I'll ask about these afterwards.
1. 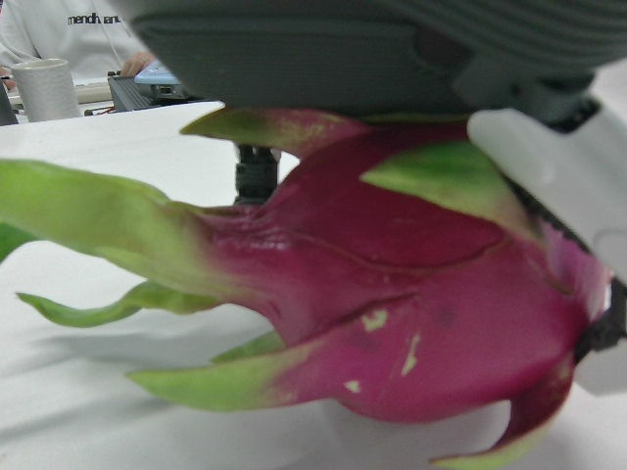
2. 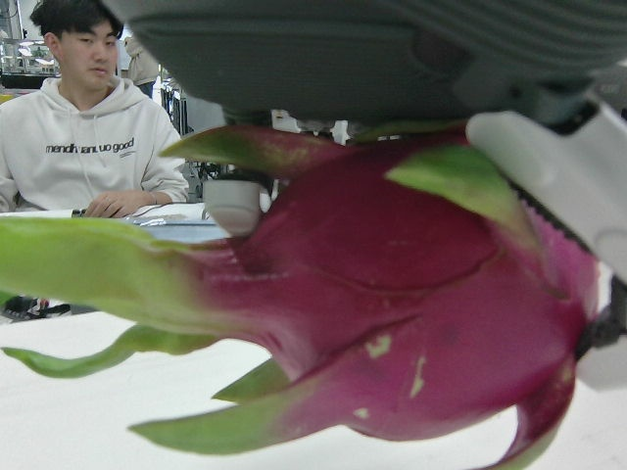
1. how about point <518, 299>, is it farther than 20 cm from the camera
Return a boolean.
false
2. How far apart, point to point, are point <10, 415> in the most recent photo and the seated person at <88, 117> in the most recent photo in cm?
113.5 cm
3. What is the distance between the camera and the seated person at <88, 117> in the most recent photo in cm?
132.4 cm
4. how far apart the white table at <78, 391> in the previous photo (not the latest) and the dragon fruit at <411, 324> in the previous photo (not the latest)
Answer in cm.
14.0 cm
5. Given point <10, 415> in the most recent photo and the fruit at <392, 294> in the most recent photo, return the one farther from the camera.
point <10, 415> in the most recent photo
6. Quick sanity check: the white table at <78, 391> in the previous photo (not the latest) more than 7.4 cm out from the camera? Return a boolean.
true
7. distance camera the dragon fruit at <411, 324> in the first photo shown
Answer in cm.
10.7 cm
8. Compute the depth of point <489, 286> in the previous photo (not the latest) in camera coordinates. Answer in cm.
10.5 cm
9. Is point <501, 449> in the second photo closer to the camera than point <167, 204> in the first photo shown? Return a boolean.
false
